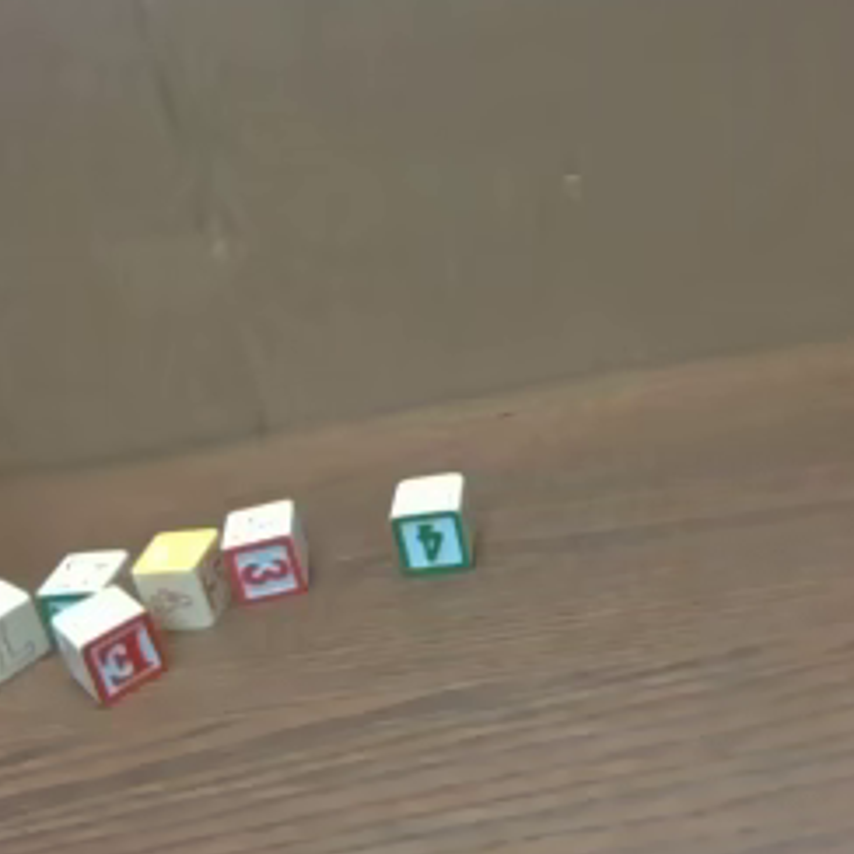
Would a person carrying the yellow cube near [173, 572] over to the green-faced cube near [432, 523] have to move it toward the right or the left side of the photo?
right

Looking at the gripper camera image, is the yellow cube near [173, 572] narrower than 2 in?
Yes.

